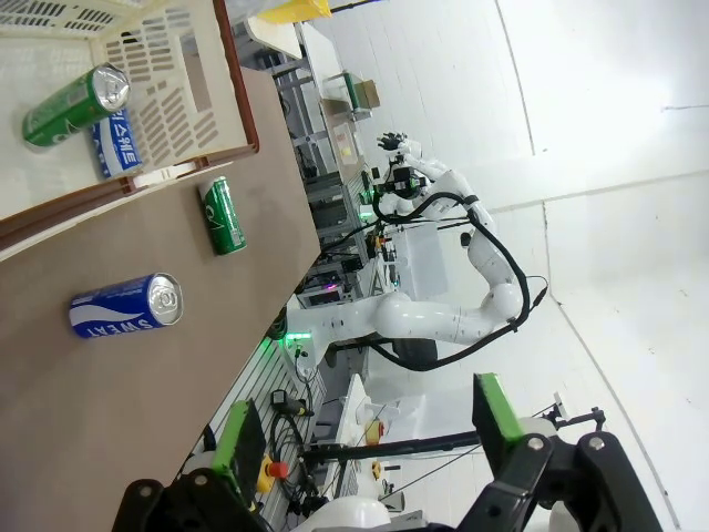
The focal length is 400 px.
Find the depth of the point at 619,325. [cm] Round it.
348 cm.

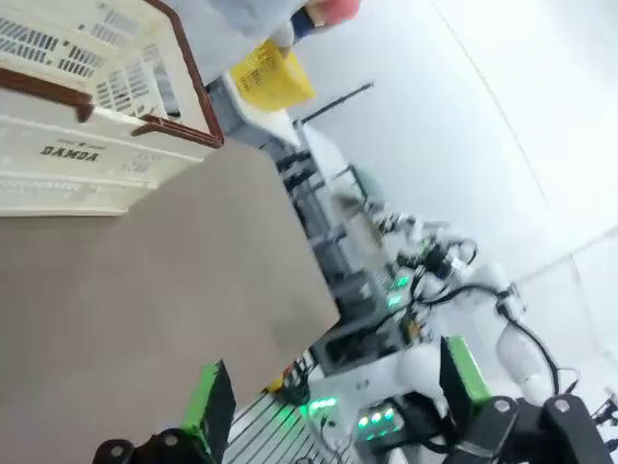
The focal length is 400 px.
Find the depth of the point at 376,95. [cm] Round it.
445 cm.

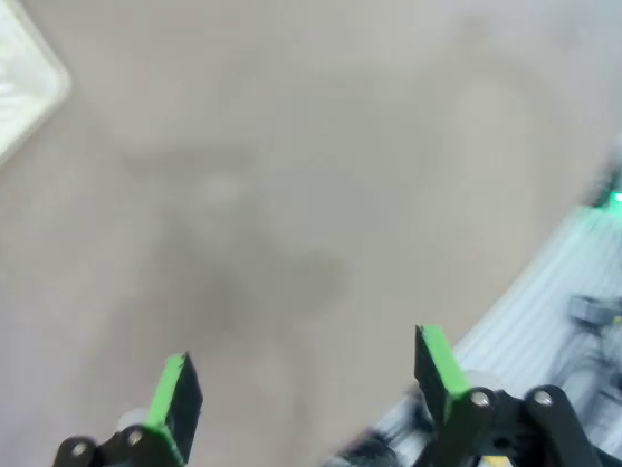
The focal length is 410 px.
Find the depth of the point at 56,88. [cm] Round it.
22 cm.

